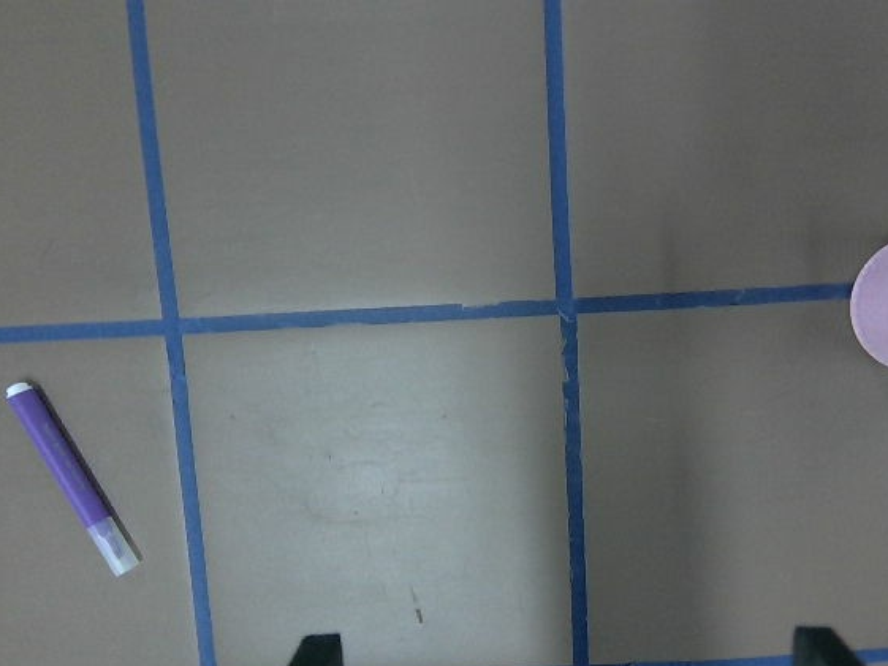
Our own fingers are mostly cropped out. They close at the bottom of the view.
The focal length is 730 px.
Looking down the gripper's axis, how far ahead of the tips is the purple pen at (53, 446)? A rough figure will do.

Estimated 285 mm.

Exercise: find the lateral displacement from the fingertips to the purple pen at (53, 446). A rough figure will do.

Should be 291 mm to the left.

